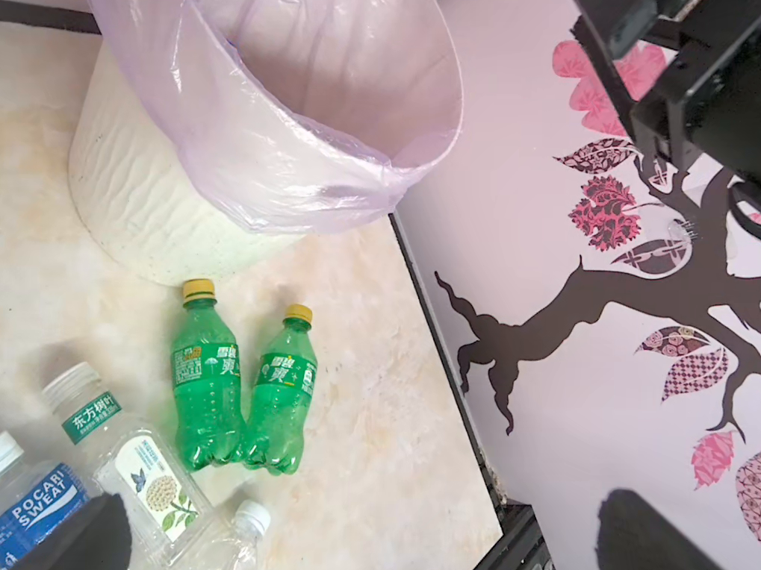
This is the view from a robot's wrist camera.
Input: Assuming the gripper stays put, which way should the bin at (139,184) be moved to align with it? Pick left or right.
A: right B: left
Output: A: right
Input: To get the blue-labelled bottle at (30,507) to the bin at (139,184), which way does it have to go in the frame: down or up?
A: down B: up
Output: B: up
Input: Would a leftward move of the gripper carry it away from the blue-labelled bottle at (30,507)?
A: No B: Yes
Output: A: No
